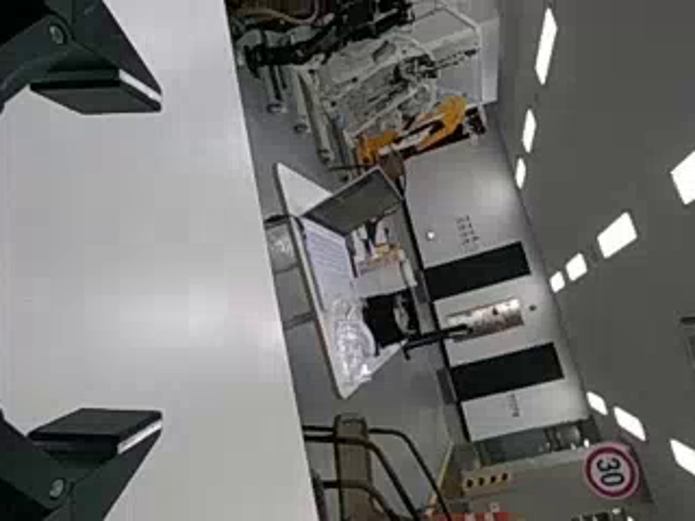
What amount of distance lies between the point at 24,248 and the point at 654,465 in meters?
7.26

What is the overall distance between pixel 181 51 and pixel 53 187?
0.33 meters

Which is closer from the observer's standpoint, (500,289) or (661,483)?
(661,483)

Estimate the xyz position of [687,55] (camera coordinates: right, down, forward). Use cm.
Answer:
(207.4, -125.6, 271.6)

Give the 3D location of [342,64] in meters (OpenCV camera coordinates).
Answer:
(-0.052, -2.117, 5.067)

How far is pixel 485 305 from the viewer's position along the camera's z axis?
27.983 ft

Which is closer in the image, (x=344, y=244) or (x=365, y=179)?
(x=365, y=179)

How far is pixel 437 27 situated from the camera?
5.64m

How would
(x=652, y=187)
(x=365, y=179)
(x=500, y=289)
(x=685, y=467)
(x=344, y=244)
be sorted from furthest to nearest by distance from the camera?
(x=500, y=289)
(x=685, y=467)
(x=652, y=187)
(x=344, y=244)
(x=365, y=179)

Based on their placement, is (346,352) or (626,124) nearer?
(346,352)

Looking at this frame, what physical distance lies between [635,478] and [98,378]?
4861 mm

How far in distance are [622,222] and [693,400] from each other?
176.9 centimetres

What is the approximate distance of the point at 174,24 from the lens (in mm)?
608

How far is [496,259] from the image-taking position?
8.50 m

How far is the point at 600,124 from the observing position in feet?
14.52

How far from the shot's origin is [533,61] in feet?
19.55

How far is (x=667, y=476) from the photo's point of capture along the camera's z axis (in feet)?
17.33

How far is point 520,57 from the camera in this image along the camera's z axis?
6518 millimetres

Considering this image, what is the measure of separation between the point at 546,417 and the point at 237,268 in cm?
927.1

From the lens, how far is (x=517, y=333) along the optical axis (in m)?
8.63

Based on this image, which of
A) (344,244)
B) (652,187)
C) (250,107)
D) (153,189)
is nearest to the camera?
(153,189)

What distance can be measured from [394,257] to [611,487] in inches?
150.02

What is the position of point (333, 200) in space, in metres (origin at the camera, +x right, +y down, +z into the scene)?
(-0.033, -0.150, 1.190)
